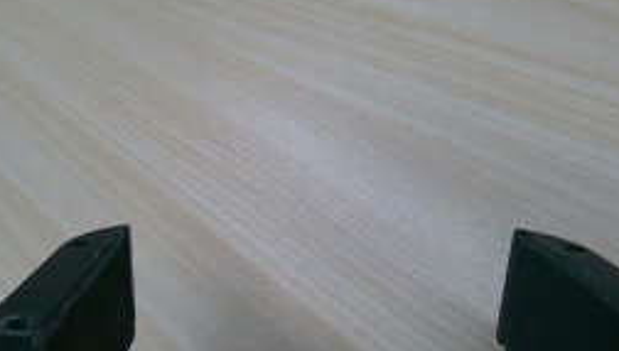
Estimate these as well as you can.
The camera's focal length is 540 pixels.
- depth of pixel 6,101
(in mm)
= 193
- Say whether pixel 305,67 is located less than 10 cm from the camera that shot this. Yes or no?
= no
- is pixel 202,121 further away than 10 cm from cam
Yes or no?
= yes
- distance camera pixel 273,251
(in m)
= 0.14
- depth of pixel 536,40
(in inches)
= 6
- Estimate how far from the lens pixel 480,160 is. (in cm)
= 14
